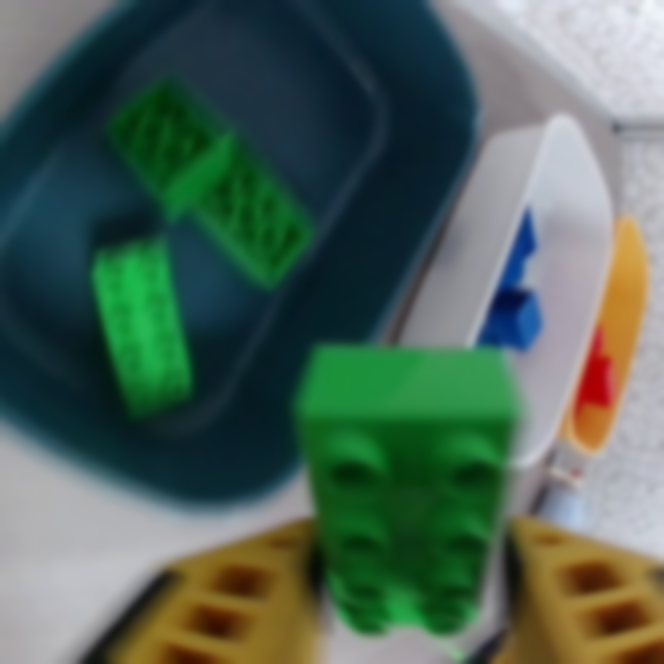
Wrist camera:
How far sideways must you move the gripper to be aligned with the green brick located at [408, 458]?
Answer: 0.1 centimeters to the left.
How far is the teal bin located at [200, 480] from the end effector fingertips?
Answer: 10.5 centimeters.
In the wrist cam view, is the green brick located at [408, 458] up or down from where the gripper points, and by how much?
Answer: 3.8 centimeters up.
